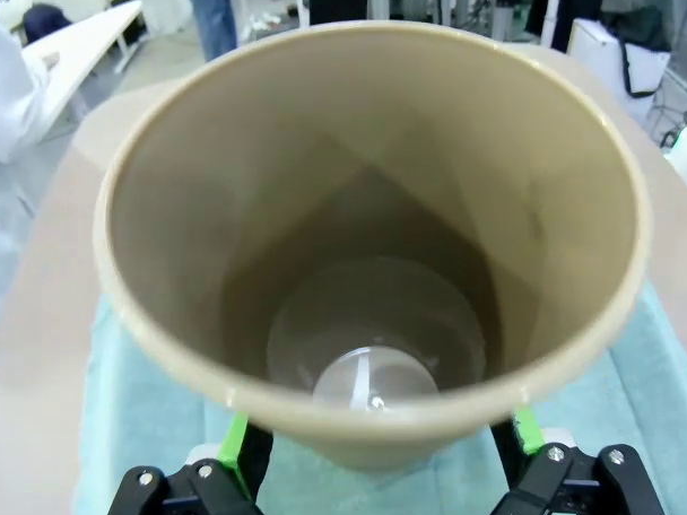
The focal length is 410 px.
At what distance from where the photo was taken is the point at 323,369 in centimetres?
15.1

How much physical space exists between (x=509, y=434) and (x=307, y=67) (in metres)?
0.117

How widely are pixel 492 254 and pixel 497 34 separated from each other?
194.4 cm

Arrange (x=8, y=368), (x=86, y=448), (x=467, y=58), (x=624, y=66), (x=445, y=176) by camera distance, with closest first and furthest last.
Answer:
1. (x=467, y=58)
2. (x=445, y=176)
3. (x=86, y=448)
4. (x=8, y=368)
5. (x=624, y=66)

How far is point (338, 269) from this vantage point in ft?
0.510

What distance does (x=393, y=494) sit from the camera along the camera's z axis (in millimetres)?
162

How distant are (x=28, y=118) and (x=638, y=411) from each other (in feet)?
2.578

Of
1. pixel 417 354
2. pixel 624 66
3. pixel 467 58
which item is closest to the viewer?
pixel 467 58

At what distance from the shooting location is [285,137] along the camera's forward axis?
0.367ft

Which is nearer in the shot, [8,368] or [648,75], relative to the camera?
[8,368]

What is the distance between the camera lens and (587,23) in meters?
1.458

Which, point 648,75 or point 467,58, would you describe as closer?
point 467,58

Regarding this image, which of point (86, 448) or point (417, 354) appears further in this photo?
point (86, 448)

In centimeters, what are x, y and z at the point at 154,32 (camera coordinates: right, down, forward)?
(-163.5, -194.7, 291.3)

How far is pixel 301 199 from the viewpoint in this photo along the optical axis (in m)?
0.128

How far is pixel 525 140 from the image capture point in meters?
0.094

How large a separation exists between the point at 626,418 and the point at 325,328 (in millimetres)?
160

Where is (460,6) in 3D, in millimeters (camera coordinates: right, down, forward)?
(619, -1346, 1850)

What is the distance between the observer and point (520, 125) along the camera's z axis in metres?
0.093

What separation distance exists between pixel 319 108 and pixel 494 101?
4.8 cm

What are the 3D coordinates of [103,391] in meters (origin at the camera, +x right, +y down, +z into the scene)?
(-0.133, 0.073, 0.192)

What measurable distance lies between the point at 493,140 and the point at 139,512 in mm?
126

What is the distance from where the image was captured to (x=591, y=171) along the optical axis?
0.252 ft
